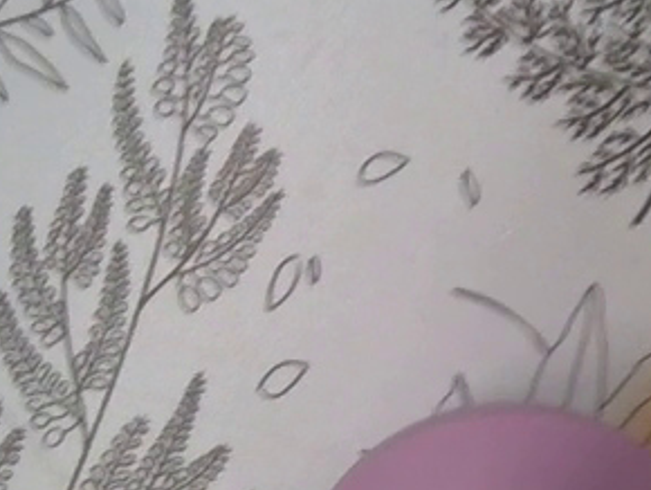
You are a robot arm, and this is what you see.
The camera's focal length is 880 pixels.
### Depth of pixel <438, 46> from the viewer? (in cm)
9.7

### How far would I have to move to get from pixel <461, 416> to pixel <274, 446> in a straight line? (in cm)
2.7

### Estimate the camera's range to pixel <627, 151>. (in cm)
9.2

### Distance between pixel <297, 144> and pixel <429, 77> please
(in cm)
1.6

### Can you estimate how far pixel <438, 46> is from pixel <400, 3>? (in cm)
0.6

### Pixel <461, 416> vs pixel <429, 77>, which is nearer the lens?
pixel <461, 416>

